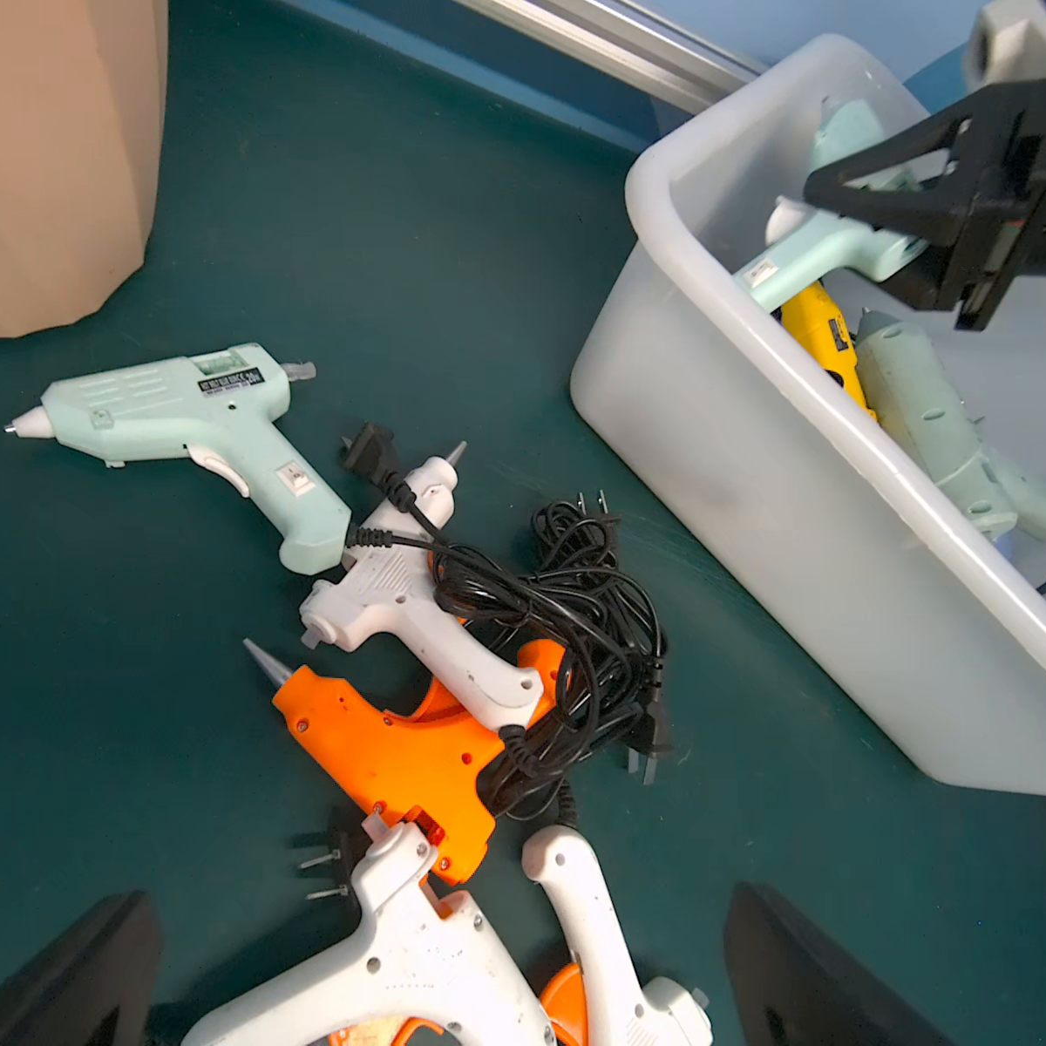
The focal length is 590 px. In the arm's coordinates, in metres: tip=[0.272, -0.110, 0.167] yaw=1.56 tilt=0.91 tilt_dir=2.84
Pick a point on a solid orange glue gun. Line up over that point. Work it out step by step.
Solid orange glue gun: at (408, 764)
Going straight down, the gripper lands at: (312, 856)
Gap right in the image ≈ 0.030 m
Gap up in the image ≈ 0.030 m
Image right, in the arm's axes = (cos(yaw), sin(yaw)) = (cos(1.56), sin(1.56)) = (0.011, 1.000)
Image up, in the arm's axes = (-sin(yaw), cos(yaw)) = (-1.000, 0.011)
Move = gap right * image right + gap up * image up = 0.030 * (0.011, 1.000) + 0.030 * (-1.000, 0.011) = (-0.030, 0.030) m
New position = tip + move = (0.272, -0.110) + (-0.030, 0.030) = (0.242, -0.080) m
Distance to move = sqrt((-0.030)^2 + 0.030^2) = 0.042 m
Lined up already (within 0.02 m)? 0.042 >= 0.02, so no
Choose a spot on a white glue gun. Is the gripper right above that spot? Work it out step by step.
White glue gun: at (384, 594)
Going straight down, the gripper lands at: (312, 856)
Gap right in the image ≈ 0.017 m
Gap up in the image ≈ 0.091 m
Image right, in the arm's axes = (cos(yaw), sin(yaw)) = (cos(1.56), sin(1.56)) = (0.011, 1.000)
Image up, in the arm's axes = (-sin(yaw), cos(yaw)) = (-1.000, 0.011)
Move = gap right * image right + gap up * image up = 0.017 * (0.011, 1.000) + 0.091 * (-1.000, 0.011) = (-0.091, 0.018) m
New position = tip + move = (0.272, -0.110) + (-0.091, 0.018) = (0.181, -0.092) m
Distance to move = sqrt((-0.091)^2 + 0.018^2) = 0.093 m
Lined up (within 0.02 m)? 0.093 >= 0.02, so no
